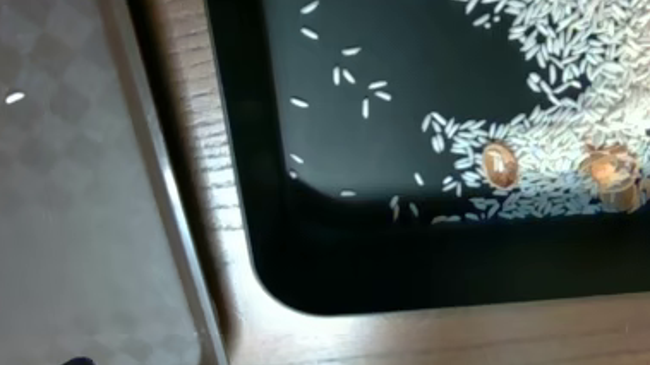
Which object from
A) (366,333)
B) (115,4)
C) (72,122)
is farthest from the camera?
(366,333)

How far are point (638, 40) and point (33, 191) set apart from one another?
22.9 centimetres

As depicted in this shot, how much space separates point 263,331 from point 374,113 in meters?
0.116

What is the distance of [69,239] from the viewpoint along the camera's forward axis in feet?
0.756

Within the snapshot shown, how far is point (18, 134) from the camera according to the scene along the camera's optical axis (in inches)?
8.29

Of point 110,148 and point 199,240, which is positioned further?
point 199,240

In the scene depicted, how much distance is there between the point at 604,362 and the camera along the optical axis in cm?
26.3

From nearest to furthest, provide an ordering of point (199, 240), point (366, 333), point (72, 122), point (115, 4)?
1. point (115, 4)
2. point (72, 122)
3. point (199, 240)
4. point (366, 333)

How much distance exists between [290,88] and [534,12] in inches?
3.44

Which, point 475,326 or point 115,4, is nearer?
point 115,4

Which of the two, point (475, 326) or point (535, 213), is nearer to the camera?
point (535, 213)

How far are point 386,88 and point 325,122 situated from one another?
0.085ft

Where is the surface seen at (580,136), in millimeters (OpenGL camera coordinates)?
(97, 18, -204)

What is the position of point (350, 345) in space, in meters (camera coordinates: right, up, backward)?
(0.012, -0.076, -0.258)

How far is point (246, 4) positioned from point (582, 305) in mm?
195

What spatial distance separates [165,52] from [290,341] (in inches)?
5.44

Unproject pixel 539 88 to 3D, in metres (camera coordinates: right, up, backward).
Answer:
(0.078, 0.034, -0.197)

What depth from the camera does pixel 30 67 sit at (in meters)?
0.199

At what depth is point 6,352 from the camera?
0.847 ft

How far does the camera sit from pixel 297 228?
22.4 cm

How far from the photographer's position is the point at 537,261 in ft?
0.674

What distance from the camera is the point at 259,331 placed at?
25.5 centimetres

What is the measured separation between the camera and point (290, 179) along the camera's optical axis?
0.712 ft
